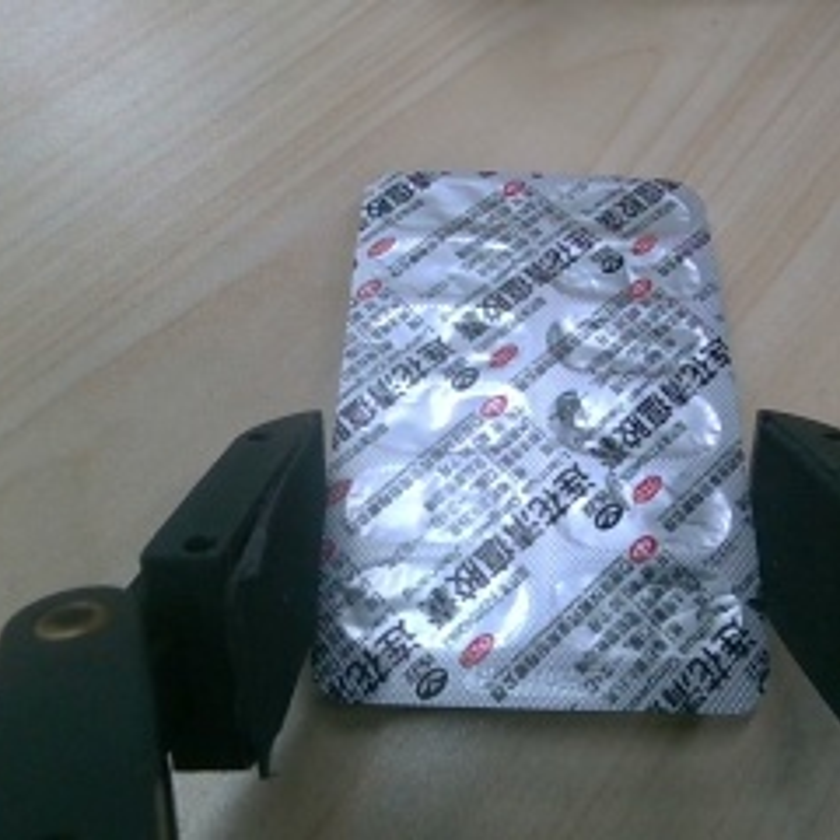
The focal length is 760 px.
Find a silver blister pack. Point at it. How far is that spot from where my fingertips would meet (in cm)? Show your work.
Where the fingertips would meet: pixel (530, 470), depth ~ 11.4 cm
Silver blister pack: pixel (540, 568), depth ~ 8.7 cm
Forward = object depth - fingertip depth = 8.7 - 11.4 = -2.7 cm
Right of the fingertips ~ -0.1 cm
Down from the fingertips ~ 1.0 cm
Total distance = sqrt(forward**2 + right**2 + down**2) = sqrt((-2.7)**2 + (-0.1)**2 + 1.0**2) = 2.9 cm
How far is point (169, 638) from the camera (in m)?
0.07
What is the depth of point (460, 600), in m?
0.09
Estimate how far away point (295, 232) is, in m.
0.13
